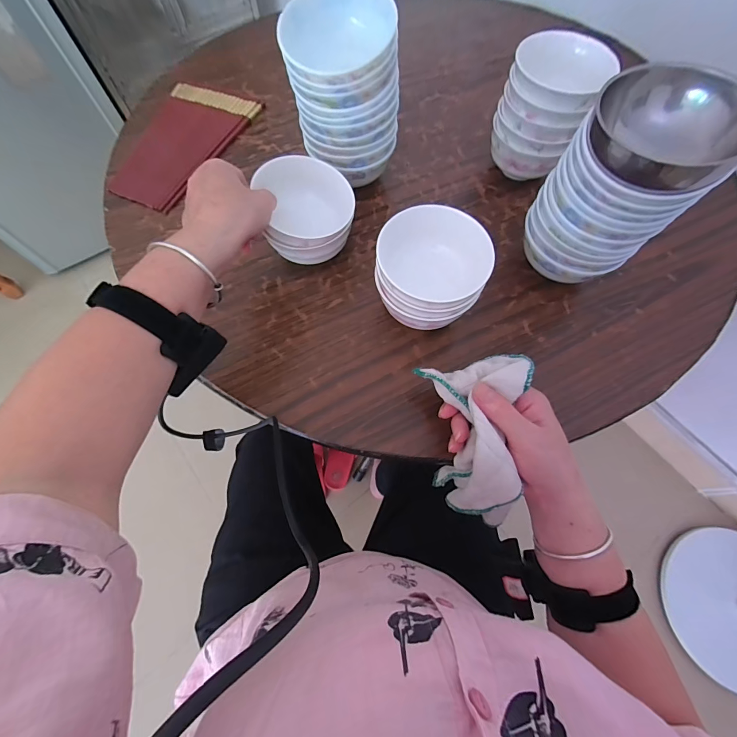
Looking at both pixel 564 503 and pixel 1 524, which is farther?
pixel 564 503

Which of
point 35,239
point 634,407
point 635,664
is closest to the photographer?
point 635,664

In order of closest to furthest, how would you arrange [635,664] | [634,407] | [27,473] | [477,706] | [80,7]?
[477,706] < [27,473] < [635,664] < [634,407] < [80,7]

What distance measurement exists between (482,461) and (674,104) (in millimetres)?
315

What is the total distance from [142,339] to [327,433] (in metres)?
0.18

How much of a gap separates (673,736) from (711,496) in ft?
4.09

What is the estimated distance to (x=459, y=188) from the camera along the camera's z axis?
47.4 centimetres

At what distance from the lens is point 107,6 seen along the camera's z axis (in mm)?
989

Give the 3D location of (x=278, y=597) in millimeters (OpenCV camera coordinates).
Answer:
(-94, 241, 365)

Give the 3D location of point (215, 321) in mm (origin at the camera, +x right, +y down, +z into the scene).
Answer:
(-174, -53, 395)

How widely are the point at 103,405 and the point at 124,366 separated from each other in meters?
0.03

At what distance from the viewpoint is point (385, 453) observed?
0.34 metres

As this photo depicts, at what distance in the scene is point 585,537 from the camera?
28.6cm

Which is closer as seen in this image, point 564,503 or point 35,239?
point 564,503

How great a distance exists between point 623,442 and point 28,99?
200.7 centimetres

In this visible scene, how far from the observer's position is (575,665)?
200 millimetres

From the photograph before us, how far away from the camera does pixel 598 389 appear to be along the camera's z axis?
0.37 metres

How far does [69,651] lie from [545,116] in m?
0.56

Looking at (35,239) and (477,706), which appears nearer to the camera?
(477,706)

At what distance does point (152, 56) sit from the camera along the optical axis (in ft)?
3.64

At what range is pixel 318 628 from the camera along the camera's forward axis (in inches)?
8.93

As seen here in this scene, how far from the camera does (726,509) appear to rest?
1.03 metres

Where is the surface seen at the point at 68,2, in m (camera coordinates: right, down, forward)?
(-0.810, -0.989, 0.940)
